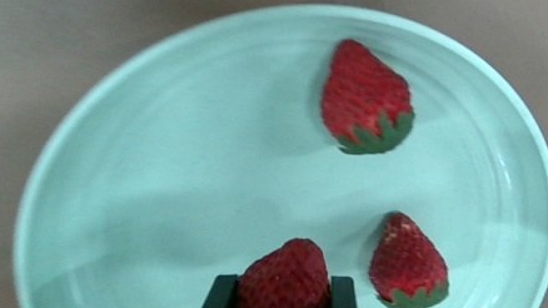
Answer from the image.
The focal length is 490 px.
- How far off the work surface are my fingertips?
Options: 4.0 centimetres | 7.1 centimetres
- 4.0 centimetres
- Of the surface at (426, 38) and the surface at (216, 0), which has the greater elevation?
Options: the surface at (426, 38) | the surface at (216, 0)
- the surface at (426, 38)
